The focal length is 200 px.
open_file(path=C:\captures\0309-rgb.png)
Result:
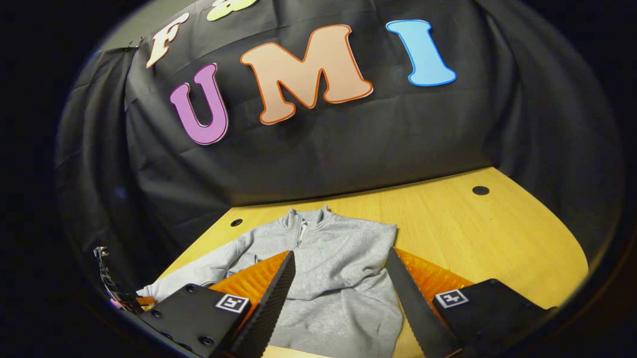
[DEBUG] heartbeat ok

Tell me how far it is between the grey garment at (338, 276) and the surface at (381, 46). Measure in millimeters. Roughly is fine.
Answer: 696 mm
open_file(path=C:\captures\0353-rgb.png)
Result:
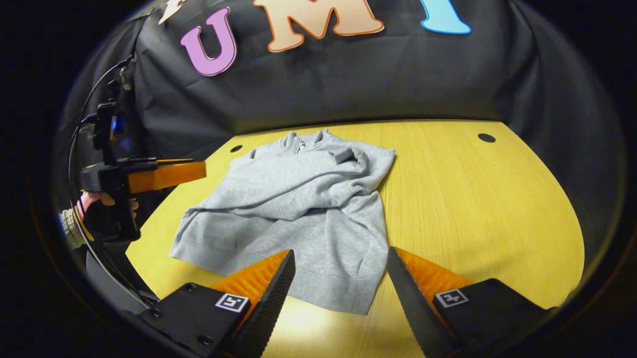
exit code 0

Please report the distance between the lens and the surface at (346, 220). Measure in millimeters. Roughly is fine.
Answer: 279 mm
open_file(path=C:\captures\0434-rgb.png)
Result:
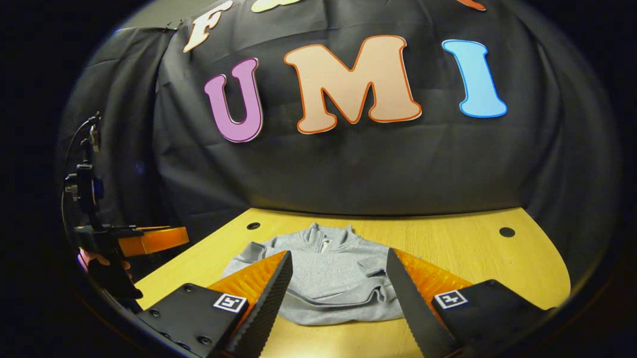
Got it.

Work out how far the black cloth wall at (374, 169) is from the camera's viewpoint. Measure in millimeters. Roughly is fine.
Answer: 536 mm
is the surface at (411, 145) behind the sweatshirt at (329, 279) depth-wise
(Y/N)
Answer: Y
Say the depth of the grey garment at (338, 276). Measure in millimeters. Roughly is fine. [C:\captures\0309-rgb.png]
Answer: 272 mm
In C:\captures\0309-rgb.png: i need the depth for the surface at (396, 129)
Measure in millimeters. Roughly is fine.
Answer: 524 mm
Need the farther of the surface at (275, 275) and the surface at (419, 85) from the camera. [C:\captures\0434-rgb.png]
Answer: The surface at (419, 85)
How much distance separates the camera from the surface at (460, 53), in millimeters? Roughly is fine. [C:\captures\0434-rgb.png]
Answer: 351 mm
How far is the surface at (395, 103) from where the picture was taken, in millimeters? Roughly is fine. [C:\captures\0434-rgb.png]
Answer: 471 mm
